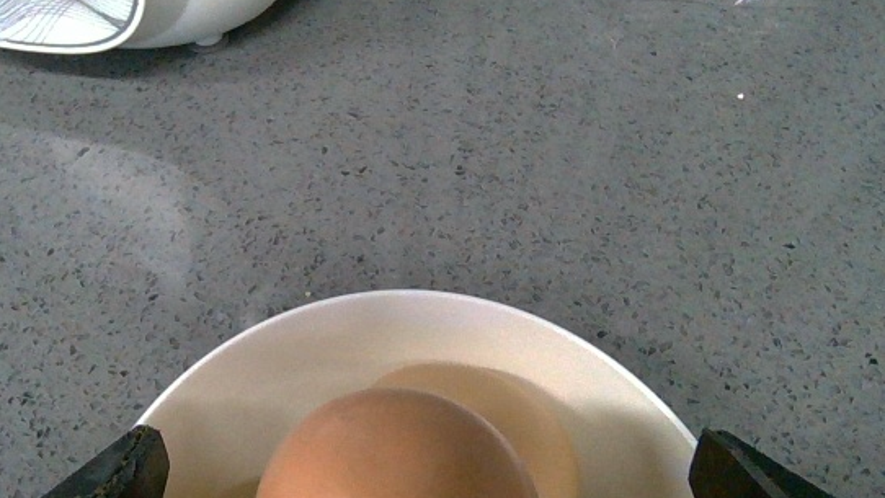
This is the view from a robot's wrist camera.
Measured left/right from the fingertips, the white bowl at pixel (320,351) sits 1.7 centimeters left.
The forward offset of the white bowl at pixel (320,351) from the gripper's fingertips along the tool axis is 4.2 centimeters.
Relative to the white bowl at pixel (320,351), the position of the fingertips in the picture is lower.
